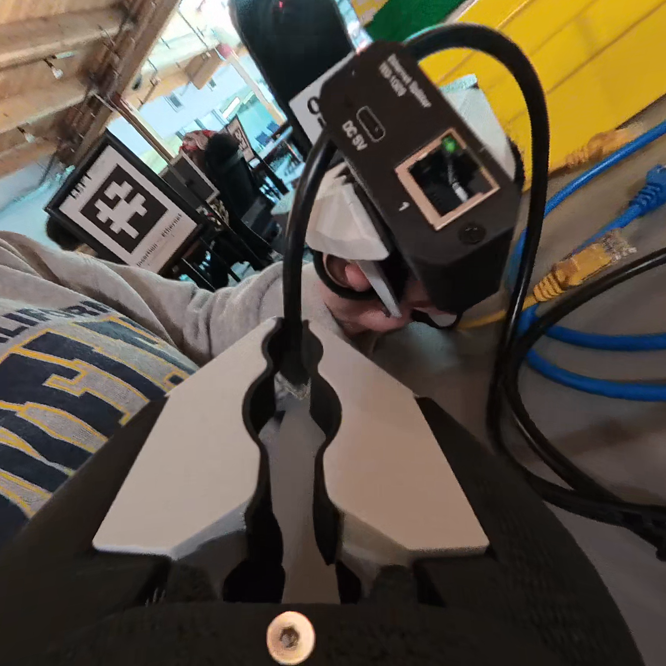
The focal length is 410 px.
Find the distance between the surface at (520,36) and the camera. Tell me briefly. Measured from the camera, the surface at (520,36) is 26.0 centimeters away.
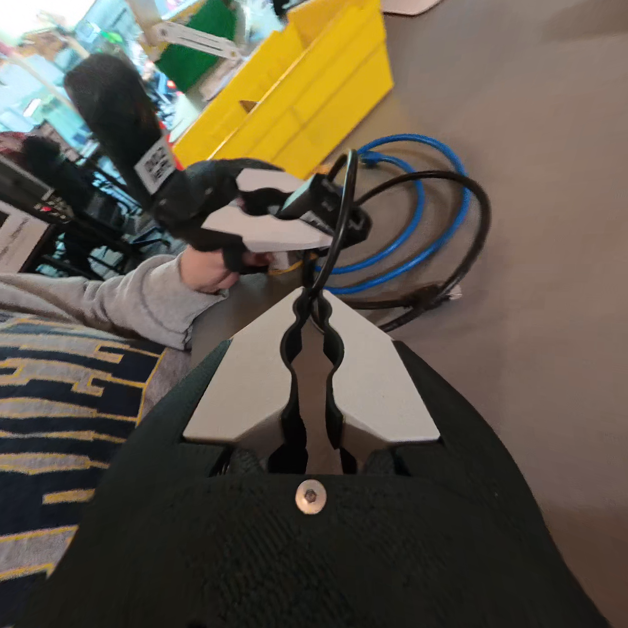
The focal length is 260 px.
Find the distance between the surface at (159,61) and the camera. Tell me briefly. Measured from the camera, the surface at (159,61) is 80.4 centimeters away.
